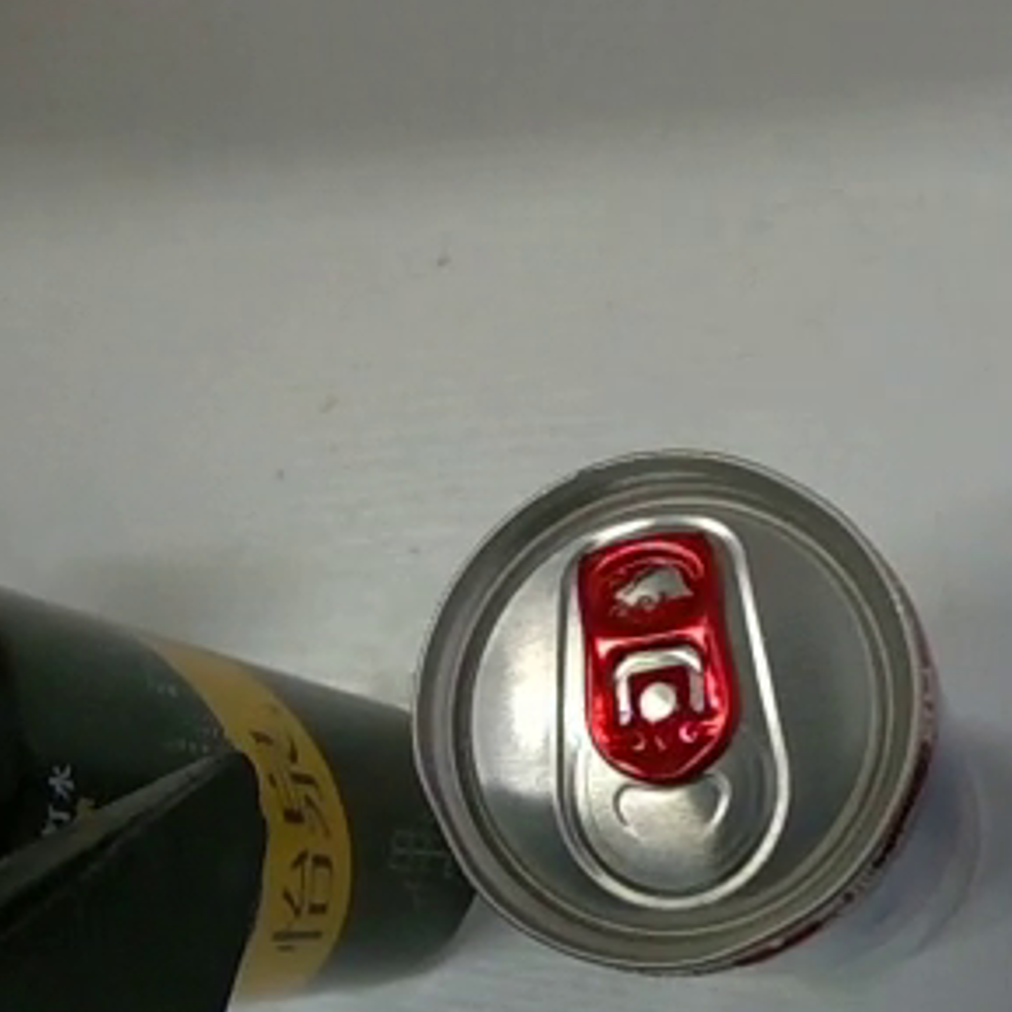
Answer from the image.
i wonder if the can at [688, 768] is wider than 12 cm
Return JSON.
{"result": false}

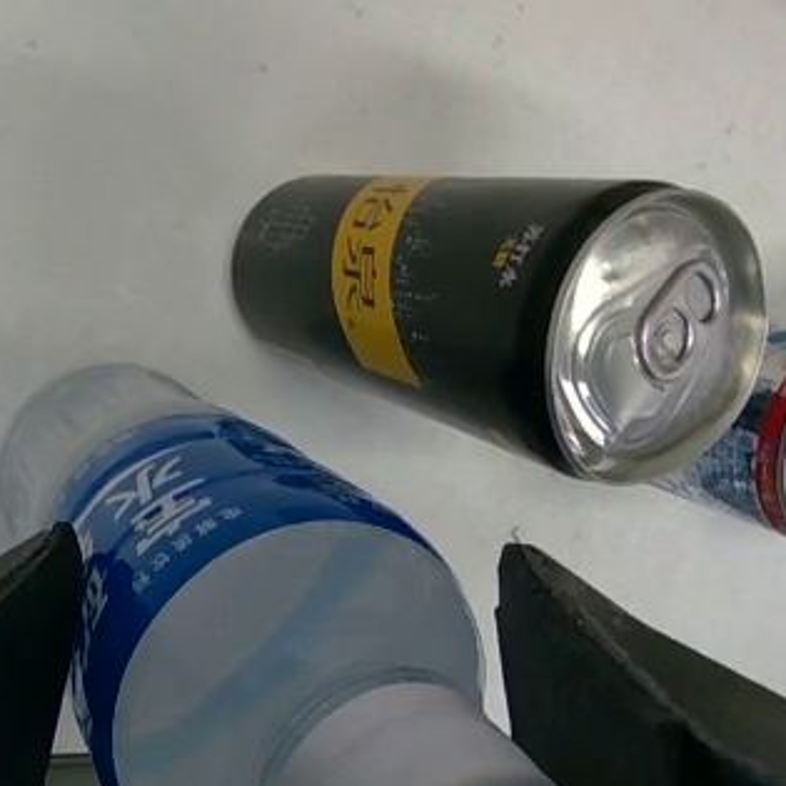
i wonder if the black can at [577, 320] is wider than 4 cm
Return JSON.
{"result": true}

